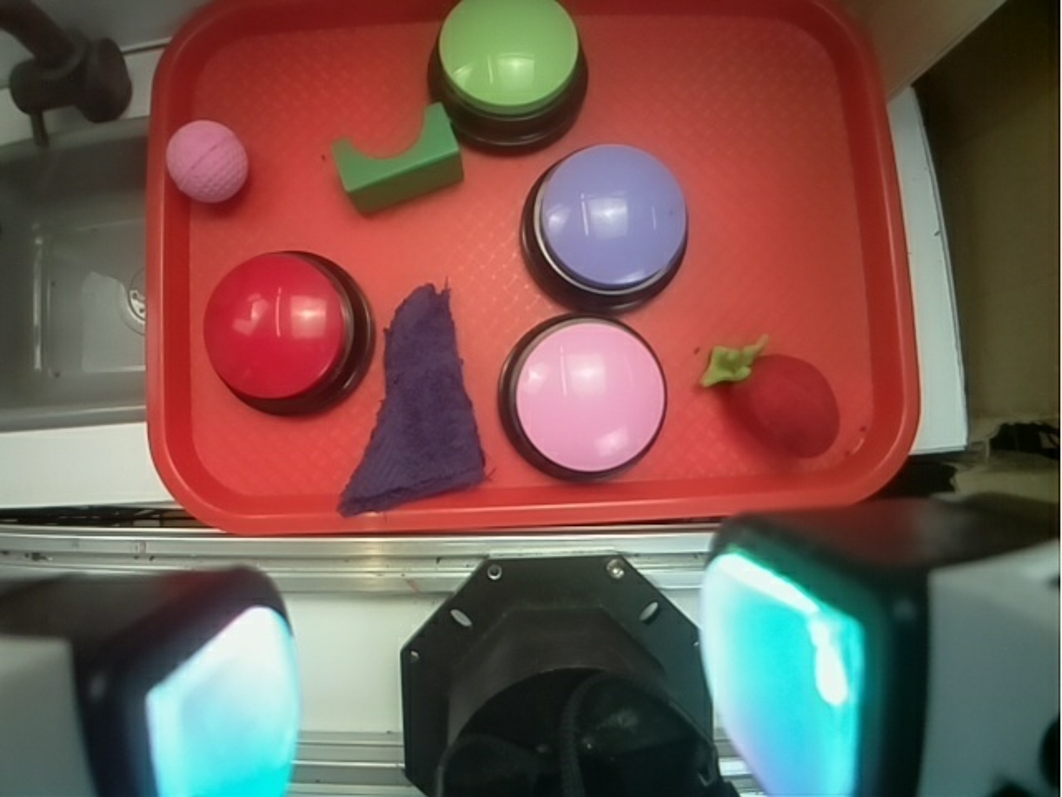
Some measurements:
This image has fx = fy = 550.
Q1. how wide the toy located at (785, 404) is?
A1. roughly 4.3 cm

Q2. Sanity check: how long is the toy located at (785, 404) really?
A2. roughly 6.9 cm

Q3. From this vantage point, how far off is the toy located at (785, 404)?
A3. roughly 25.9 cm

